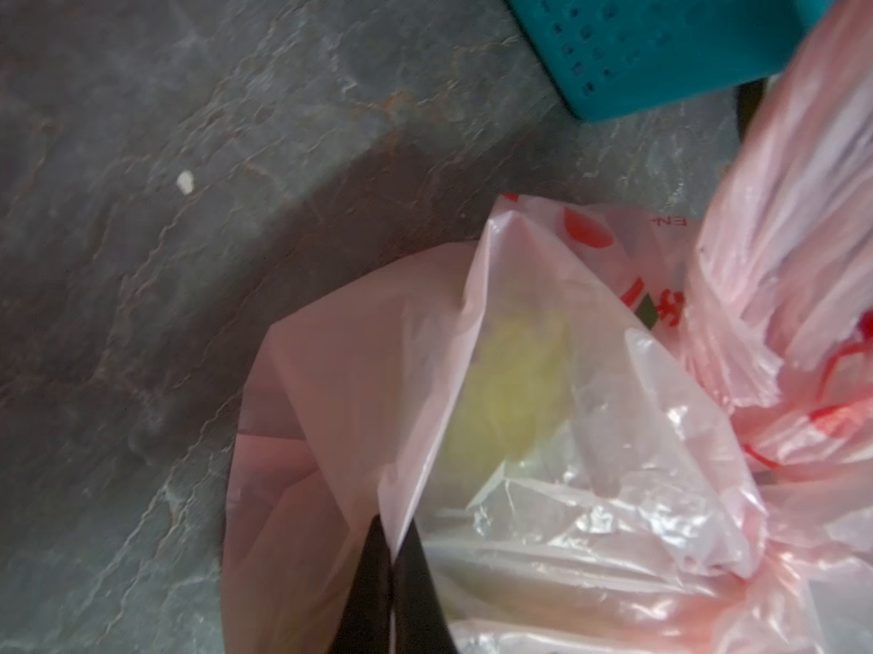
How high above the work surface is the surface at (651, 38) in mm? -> It's 55 mm up.
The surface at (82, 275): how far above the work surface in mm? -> Its height is 0 mm.
